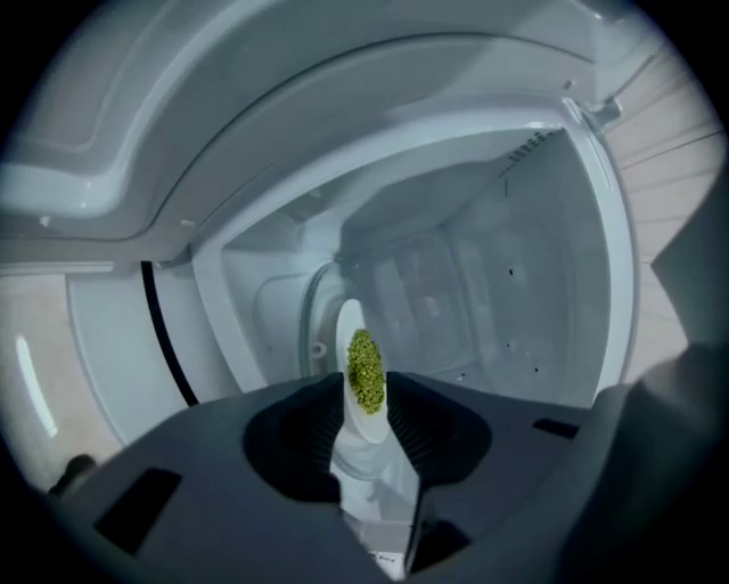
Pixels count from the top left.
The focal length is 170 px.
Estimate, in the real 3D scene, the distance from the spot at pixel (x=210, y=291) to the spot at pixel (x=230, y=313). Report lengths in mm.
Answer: 19
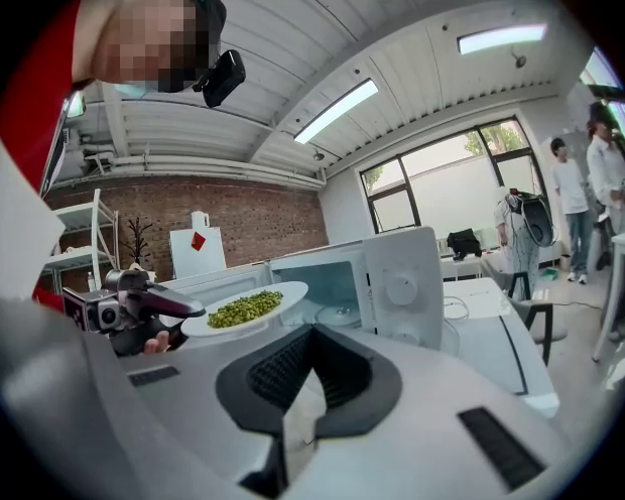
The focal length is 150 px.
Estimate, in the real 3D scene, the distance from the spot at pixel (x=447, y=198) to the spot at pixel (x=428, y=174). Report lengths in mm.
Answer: 515
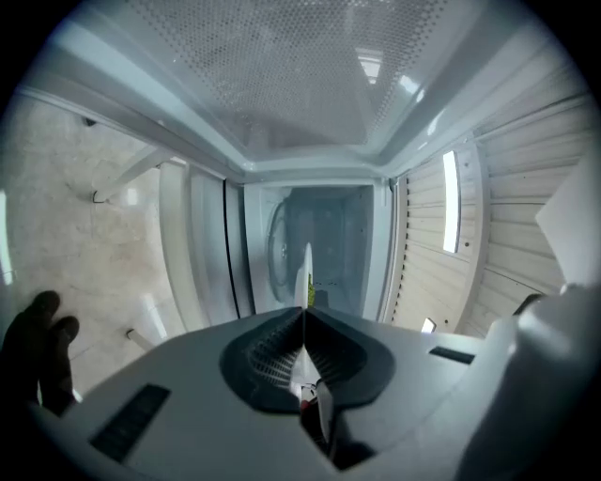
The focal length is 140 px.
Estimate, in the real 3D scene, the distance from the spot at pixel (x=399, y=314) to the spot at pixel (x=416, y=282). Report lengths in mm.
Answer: 899
